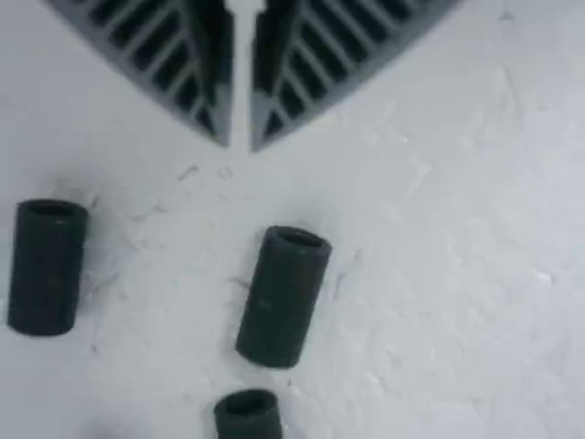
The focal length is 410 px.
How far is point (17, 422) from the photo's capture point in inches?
7.33

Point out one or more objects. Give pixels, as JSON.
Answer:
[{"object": "sleeve", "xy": [283, 295]}]

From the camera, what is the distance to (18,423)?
186mm
